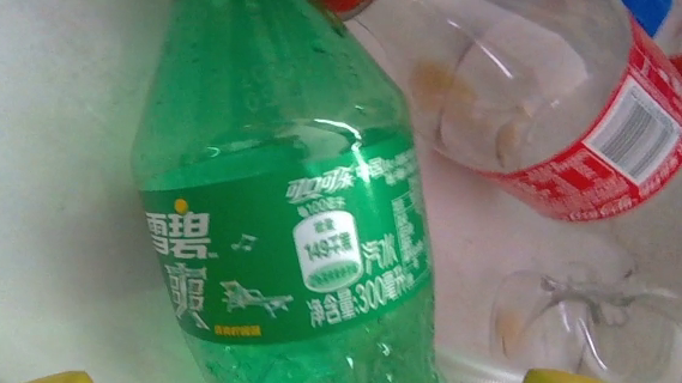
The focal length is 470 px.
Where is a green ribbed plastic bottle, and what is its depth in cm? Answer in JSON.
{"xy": [287, 280], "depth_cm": 8.4}
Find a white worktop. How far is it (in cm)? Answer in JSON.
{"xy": [22, 174], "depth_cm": 10.7}
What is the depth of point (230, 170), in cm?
8.2
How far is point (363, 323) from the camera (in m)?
0.088
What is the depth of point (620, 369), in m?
0.159
